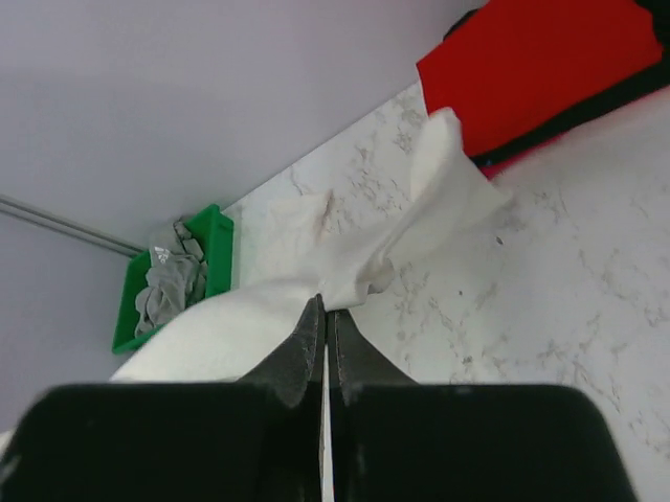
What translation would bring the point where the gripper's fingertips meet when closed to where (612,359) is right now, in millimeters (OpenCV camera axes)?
(272, 83, 241)

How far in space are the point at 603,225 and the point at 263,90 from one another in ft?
1.772

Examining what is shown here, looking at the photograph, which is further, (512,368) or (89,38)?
(89,38)

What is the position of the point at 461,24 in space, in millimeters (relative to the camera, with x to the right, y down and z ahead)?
(175, -312, 555)

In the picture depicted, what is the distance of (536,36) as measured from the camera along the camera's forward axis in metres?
0.441

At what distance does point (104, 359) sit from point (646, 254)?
3.346 ft

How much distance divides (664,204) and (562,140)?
0.136m

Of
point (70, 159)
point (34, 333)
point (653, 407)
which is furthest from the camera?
point (34, 333)

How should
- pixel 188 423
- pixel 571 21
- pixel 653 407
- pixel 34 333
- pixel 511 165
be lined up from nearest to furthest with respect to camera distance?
pixel 188 423
pixel 653 407
pixel 571 21
pixel 511 165
pixel 34 333

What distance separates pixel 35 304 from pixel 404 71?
88.0 centimetres

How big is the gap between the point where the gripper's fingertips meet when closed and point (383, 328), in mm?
433

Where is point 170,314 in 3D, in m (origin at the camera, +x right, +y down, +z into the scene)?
(-0.335, 0.128, 0.838)

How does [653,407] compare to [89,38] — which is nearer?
[653,407]

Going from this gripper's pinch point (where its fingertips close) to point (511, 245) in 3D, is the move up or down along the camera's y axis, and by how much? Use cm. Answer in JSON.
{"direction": "up", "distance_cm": 2.9}

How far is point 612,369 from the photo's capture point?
387 mm

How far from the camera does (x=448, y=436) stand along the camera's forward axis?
0.102 ft

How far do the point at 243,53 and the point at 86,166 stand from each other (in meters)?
0.416

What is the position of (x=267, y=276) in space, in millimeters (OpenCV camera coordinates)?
(-123, 46, 769)

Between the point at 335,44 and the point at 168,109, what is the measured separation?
30.9cm

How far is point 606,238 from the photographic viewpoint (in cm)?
42.8

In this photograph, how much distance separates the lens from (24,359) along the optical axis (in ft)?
2.674

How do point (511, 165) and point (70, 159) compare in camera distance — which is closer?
point (511, 165)

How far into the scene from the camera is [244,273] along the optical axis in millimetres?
820

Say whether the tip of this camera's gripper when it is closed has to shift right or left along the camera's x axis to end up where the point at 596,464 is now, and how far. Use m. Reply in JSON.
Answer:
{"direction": "right", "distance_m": 0.021}

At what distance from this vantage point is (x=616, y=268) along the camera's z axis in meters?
0.414

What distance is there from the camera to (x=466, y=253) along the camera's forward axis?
0.527 meters

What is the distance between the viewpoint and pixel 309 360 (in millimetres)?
89
